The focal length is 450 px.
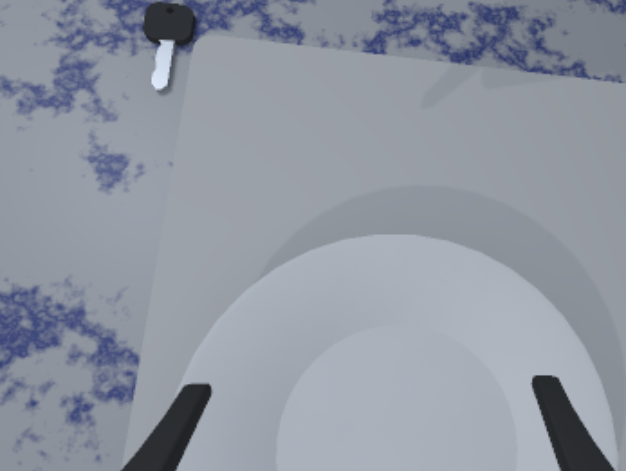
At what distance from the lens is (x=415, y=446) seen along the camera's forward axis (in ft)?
0.60

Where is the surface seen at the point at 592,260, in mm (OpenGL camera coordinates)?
(151, -13, -214)

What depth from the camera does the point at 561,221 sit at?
22.5 cm

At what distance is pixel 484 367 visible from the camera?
0.19m

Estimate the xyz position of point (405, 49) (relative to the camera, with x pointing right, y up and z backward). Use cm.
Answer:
(5.9, 10.7, -27.5)

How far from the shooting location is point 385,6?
288 mm

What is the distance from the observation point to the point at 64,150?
25.8 cm

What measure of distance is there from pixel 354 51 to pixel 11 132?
0.581 feet

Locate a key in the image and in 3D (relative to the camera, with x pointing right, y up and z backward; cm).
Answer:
(166, 33), at (-7.0, 10.4, -28.0)

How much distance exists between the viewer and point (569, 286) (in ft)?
0.69

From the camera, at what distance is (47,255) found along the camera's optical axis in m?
0.24

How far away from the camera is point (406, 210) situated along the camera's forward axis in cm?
23.3
